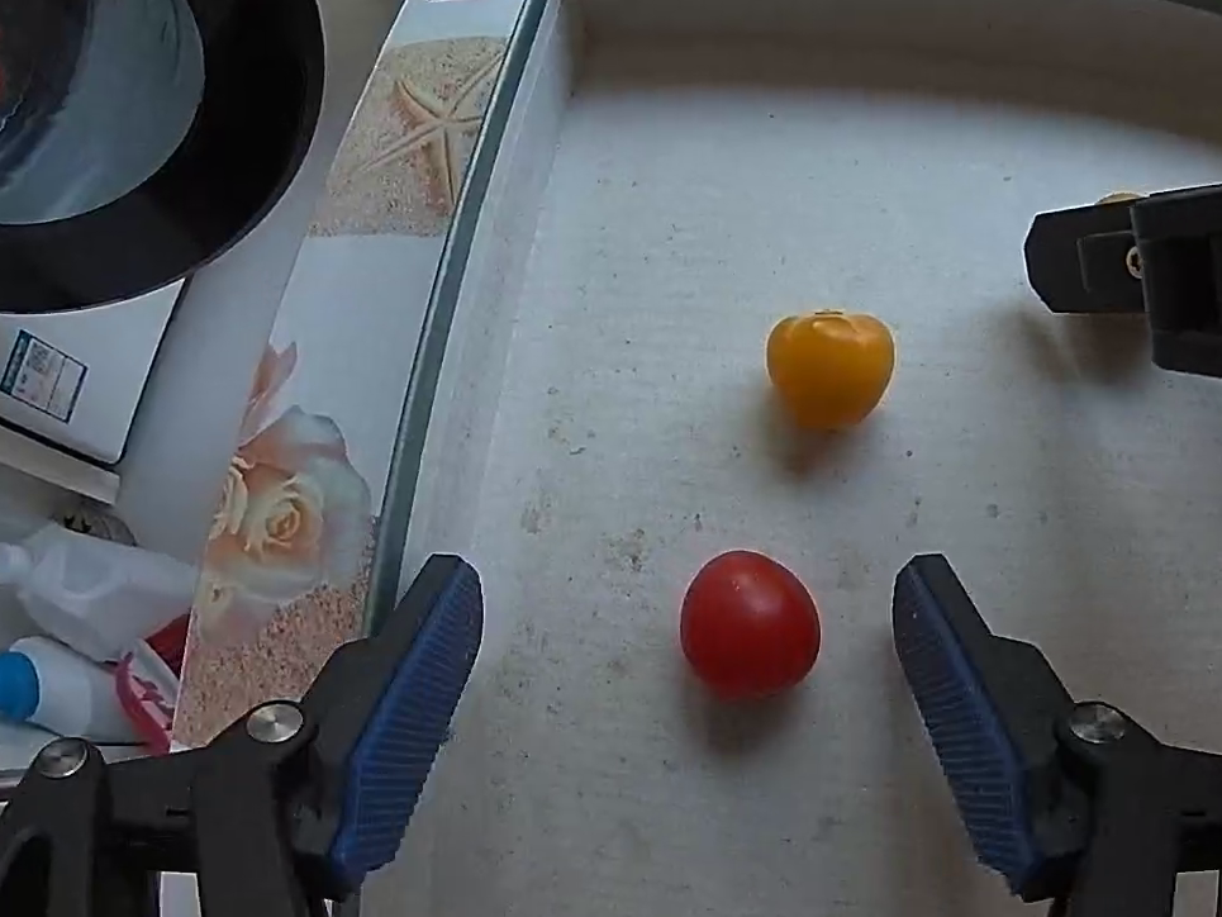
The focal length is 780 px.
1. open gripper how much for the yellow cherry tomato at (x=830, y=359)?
0.8 inches
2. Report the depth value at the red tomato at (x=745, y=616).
4.4 inches
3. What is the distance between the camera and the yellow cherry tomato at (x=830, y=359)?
5.0 inches
